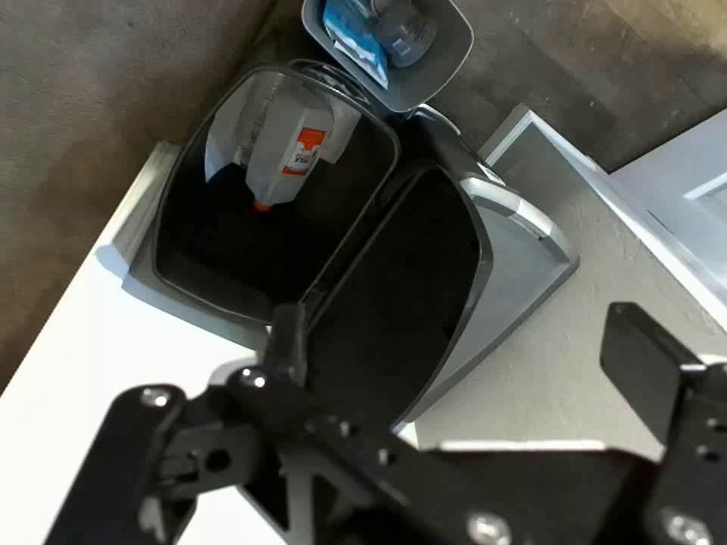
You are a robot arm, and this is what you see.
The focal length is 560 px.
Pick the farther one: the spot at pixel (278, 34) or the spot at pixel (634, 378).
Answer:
The spot at pixel (278, 34), I'd say.
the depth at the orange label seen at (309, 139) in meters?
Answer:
I'd say 1.052 metres.
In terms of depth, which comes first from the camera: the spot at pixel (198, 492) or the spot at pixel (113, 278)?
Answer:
The closer one is the spot at pixel (198, 492).
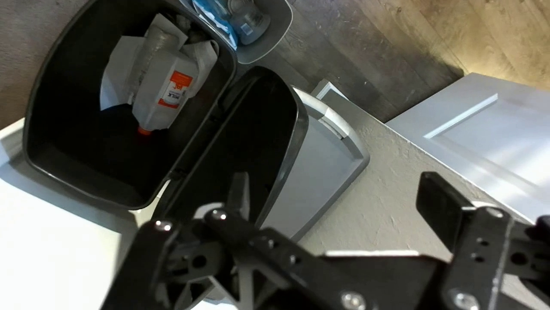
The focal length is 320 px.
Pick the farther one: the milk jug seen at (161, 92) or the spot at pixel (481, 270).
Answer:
The milk jug seen at (161, 92), I'd say.
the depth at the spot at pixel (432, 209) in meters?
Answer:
I'd say 0.149 metres.
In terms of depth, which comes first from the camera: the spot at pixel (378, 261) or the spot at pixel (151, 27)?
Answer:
The closer one is the spot at pixel (378, 261).
